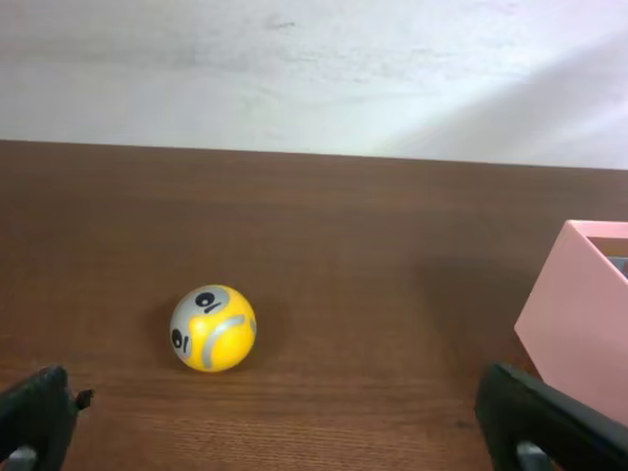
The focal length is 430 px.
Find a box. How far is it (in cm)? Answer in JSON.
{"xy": [611, 353], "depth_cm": 23.7}
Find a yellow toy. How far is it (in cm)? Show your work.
Pixel: (213, 319)
Endpoints: (213, 285), (213, 372)
Size in the image = 372 - 285 = 87 px
Real size ≈ 5.6 cm
Depth = focal length · real size / size in the image = 430 · 5.6 / 87 = 27.7 cm
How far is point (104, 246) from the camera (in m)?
0.419
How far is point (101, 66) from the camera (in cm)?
57.4
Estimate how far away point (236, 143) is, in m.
0.621
